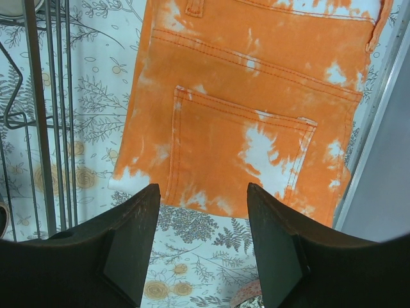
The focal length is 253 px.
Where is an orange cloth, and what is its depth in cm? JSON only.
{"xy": [257, 96], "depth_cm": 24.6}
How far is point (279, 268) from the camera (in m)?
0.09
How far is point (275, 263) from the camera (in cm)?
9.0
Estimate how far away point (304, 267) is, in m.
0.06
